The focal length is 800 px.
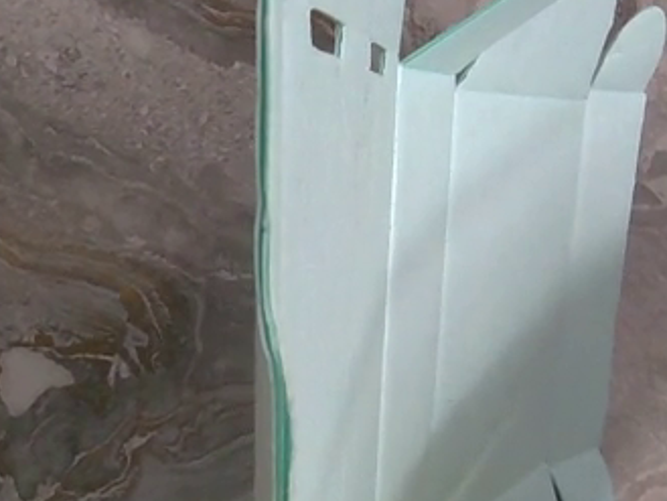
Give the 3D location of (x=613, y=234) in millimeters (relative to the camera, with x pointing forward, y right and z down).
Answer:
(328, 109, -5)

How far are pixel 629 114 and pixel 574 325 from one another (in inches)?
3.29

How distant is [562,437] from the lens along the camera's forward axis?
0.32m

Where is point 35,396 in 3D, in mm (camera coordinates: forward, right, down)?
(217, -85, 41)

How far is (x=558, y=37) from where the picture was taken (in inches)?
9.96

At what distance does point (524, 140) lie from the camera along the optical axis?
10.27 inches

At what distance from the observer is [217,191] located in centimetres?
27.9

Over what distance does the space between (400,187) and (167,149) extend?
0.347 feet

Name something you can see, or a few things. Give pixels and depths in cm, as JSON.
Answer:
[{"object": "upright card", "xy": [477, 293], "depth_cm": 24.8}]

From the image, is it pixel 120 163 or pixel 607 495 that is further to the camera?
pixel 607 495

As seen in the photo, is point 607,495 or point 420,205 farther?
point 607,495

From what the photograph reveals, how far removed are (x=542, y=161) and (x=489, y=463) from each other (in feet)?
0.34

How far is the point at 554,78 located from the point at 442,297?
8.5 cm

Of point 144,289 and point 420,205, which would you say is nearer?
point 420,205

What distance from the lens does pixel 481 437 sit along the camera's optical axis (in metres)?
0.26

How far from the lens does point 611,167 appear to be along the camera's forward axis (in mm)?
320

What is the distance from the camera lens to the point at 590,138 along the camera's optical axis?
304mm

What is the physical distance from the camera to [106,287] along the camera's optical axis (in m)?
0.24
